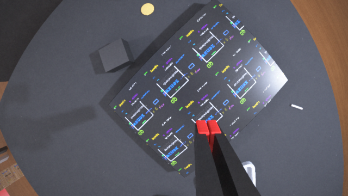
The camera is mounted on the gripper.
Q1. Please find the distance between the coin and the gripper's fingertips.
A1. 23.1 centimeters

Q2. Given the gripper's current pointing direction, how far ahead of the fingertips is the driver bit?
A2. 12.9 centimeters

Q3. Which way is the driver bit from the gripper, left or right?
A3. right

